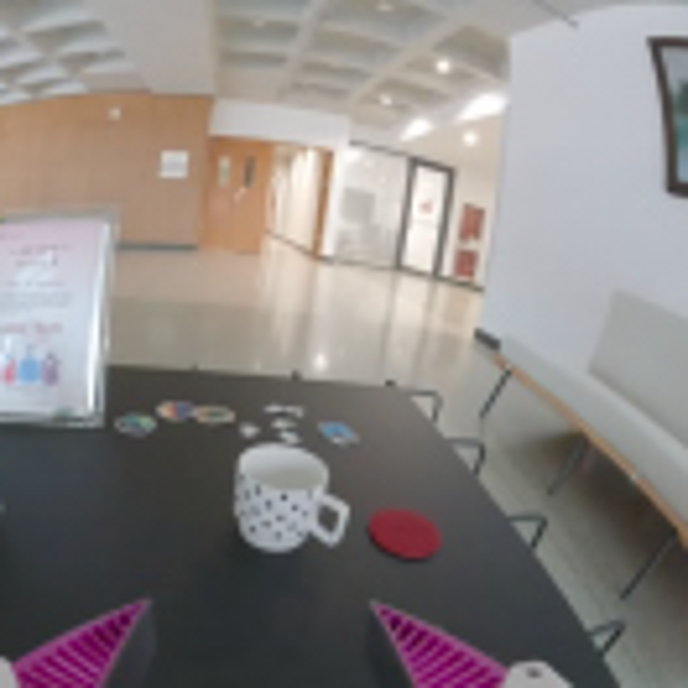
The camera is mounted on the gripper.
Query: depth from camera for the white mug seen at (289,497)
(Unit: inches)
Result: Roughly 15.8in.
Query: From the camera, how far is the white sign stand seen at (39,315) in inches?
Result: About 22.3in.
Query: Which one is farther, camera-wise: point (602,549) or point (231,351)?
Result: Point (231,351) is further away.
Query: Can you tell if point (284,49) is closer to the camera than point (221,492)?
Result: no
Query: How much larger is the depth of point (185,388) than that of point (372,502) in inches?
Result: Looks like 9.3in.
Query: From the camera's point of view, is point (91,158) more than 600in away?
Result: no
